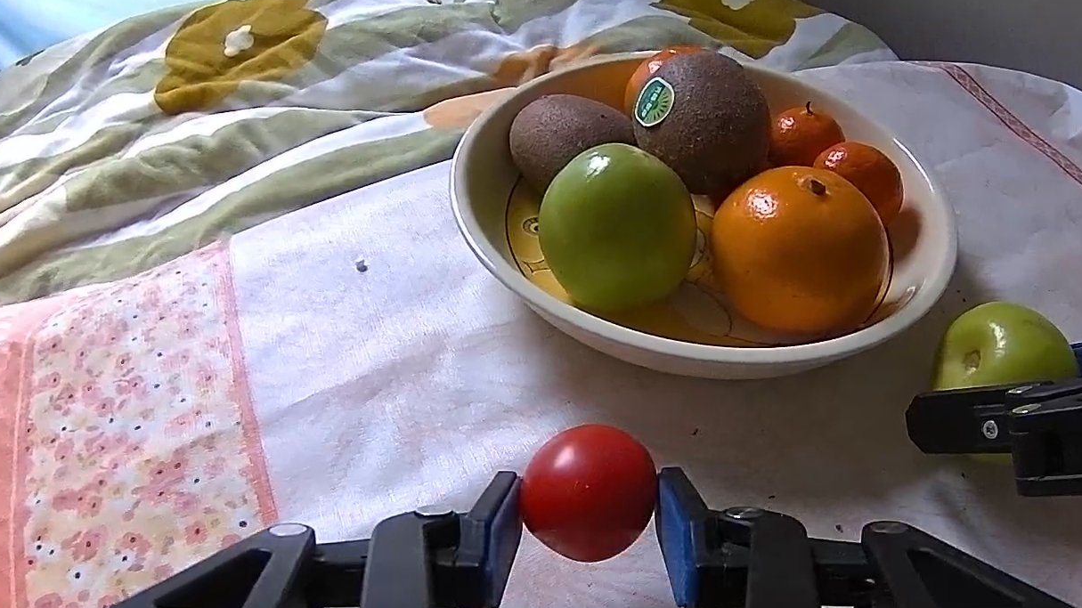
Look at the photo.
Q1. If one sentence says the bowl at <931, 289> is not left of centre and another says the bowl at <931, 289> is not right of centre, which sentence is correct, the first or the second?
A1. the first

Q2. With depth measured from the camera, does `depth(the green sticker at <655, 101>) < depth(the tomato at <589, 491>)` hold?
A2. no

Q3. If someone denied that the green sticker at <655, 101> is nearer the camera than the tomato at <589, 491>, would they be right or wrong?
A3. right

